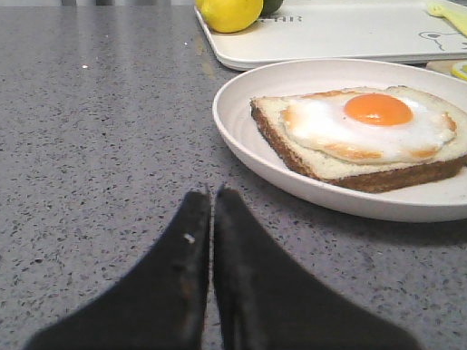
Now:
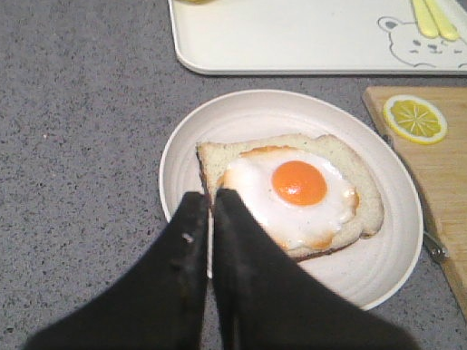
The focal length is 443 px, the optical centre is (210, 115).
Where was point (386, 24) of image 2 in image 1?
[429, 35]
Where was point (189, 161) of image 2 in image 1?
[244, 119]
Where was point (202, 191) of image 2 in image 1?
[264, 140]
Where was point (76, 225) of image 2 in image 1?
[120, 172]
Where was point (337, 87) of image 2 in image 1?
hidden
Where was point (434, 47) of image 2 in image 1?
out of view
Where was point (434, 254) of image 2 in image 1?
out of view
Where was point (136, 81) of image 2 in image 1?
[179, 78]
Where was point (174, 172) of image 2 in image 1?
[229, 122]
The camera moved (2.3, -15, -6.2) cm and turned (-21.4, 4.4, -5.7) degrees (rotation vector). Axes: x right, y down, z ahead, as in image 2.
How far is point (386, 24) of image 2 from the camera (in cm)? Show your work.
Match in image 1: (429, 35)
Lens distortion: small
With the camera's turn undone = (429, 35) rotated by (21.4, -4.4, 5.7) degrees = (431, -126)
Disparity in y = -126 - 24 = -150 px
Pixels from centre = -126 - 115 = -241 px
Depth = (focal length * move down - pixels from centre * move ahead) / disparity = (443 * (-15) - (-241) * (-6.2)) / (-150) = (-6645 - 1494.2) / (-150) = -8139.2 / (-150) = 54.3 cm
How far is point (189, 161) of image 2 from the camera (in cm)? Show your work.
Match in image 1: (244, 119)
Lens distortion: small
With the camera's turn undone = (244, 119) rotated by (21.4, -4.4, 5.7) degrees = (219, -52)
Disparity in y = -52 - 161 = -213 px
Pixels from centre = -52 - 115 = -167 px
Depth = (focal length * move down - pixels from centre * move ahead) / disparity = (443 * (-15) - (-167) * (-6.2)) / (-213) = (-6645 - 1035.4) / (-213) = -7680.4 / (-213) = 36.1 cm
